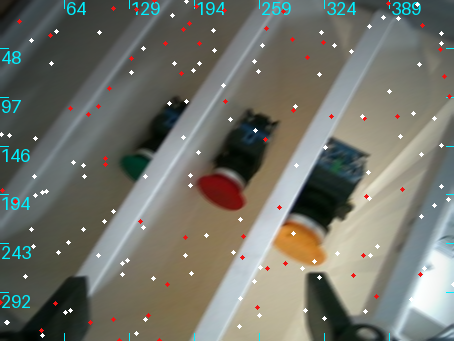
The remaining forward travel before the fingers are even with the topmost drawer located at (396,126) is 0.167 m.
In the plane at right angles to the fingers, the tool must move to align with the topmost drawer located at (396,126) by 0.159 m right and 0.060 m up.
